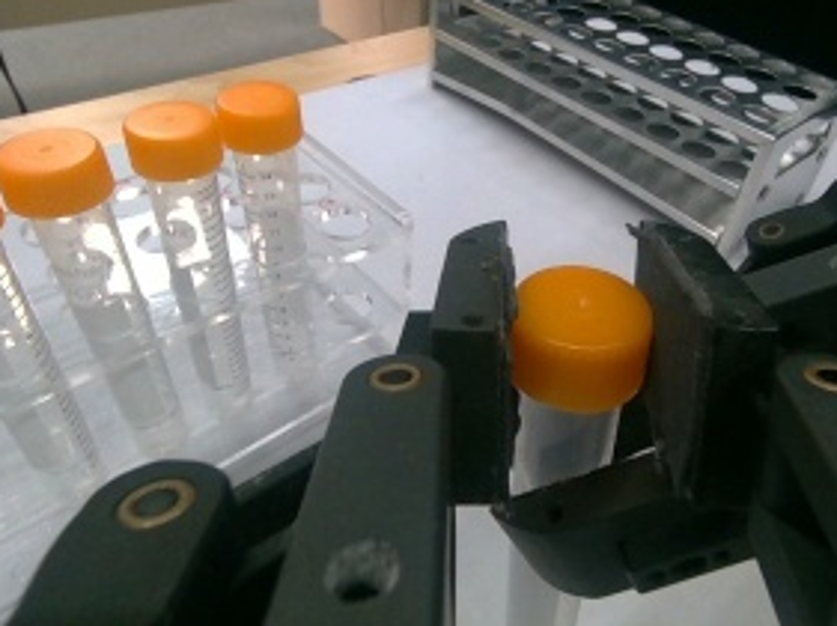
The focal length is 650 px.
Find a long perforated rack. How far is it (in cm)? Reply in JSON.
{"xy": [701, 153], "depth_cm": 34.0}
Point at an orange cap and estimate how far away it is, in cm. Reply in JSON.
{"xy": [582, 320], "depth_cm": 9.6}
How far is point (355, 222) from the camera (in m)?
0.216
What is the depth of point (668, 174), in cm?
35.7
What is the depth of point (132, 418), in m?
0.188
